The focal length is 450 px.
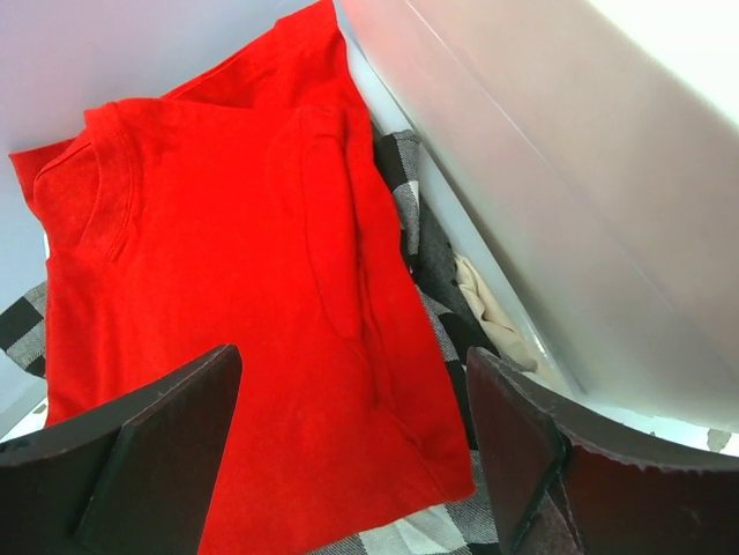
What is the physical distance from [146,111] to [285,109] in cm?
9.2

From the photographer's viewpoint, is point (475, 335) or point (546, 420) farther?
point (475, 335)

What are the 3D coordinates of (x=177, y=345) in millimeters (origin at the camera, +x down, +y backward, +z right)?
(37, -258, -115)

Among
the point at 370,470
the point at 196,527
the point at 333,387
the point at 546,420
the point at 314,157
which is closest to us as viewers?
the point at 546,420

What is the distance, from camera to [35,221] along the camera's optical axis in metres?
0.340

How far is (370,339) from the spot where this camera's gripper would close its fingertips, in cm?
5.8

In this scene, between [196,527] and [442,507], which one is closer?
[196,527]

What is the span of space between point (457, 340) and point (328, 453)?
7.2cm

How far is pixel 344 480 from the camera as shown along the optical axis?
0.574ft

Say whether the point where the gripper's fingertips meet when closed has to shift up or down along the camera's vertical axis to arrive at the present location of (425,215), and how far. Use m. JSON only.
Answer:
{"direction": "up", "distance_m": 0.059}

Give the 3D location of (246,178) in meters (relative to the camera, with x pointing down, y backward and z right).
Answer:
(-0.065, -0.284, -0.082)

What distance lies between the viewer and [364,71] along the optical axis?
0.273 metres

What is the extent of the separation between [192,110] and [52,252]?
141mm

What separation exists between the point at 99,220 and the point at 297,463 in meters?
0.225

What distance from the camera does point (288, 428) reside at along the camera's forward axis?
0.197 meters

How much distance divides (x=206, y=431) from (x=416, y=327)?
0.104 m

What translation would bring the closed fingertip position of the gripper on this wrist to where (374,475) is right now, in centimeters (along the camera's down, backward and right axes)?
(4.9, -2.2, 0.7)

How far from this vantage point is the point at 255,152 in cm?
28.8

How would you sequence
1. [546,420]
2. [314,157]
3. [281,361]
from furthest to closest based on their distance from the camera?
[314,157] > [281,361] > [546,420]

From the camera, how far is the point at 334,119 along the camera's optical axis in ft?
0.865

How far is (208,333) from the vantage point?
0.251 metres

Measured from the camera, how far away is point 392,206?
23.2 cm

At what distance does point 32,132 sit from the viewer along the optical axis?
0.968ft

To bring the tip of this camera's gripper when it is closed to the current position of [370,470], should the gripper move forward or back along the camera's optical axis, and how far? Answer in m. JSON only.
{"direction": "forward", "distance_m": 0.023}

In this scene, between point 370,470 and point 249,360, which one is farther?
point 249,360

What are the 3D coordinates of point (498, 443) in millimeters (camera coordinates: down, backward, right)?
(40, -111, 30)

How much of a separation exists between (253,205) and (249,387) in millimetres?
113
